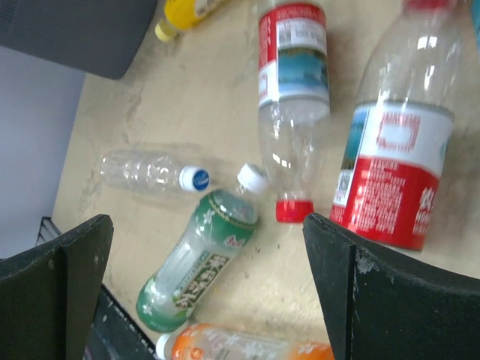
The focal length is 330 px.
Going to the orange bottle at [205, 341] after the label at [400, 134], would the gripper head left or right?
left
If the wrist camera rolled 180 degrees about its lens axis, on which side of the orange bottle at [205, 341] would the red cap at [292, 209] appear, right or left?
left
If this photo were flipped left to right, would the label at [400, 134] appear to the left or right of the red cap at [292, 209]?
left
